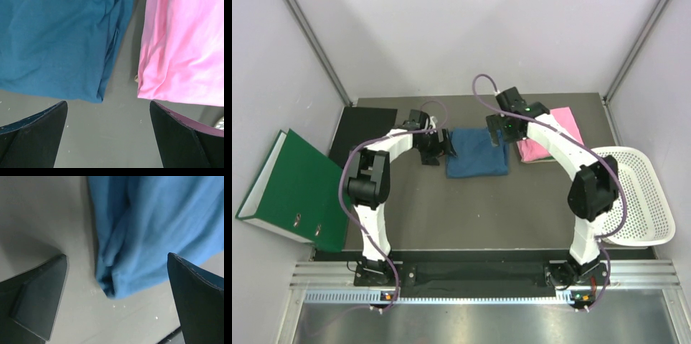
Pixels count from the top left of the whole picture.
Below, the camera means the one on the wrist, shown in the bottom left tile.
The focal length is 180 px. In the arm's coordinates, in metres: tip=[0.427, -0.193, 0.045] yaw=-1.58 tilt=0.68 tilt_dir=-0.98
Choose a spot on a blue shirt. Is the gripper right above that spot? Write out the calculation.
Blue shirt: pixel (172, 193)
Where the gripper would land: (112, 254)
Offset right in the picture: about 0.041 m
Offset up in the picture: about 0.051 m
Picture right, in the arm's axes = (cos(yaw), sin(yaw)) = (cos(-1.58), sin(-1.58)) = (-0.009, -1.000)
Picture up, in the arm's axes = (-sin(yaw), cos(yaw)) = (1.000, -0.009)
Move = offset right * picture right + offset up * picture up = 0.041 * (-0.009, -1.000) + 0.051 * (1.000, -0.009) = (0.051, -0.041) m
New position = tip + move = (0.427, -0.193) + (0.051, -0.041) = (0.478, -0.234) m
Distance to move = sqrt(0.051^2 + (-0.041)^2) = 0.065 m
Lined up (within 0.02 m)? 0.065 >= 0.02, so no
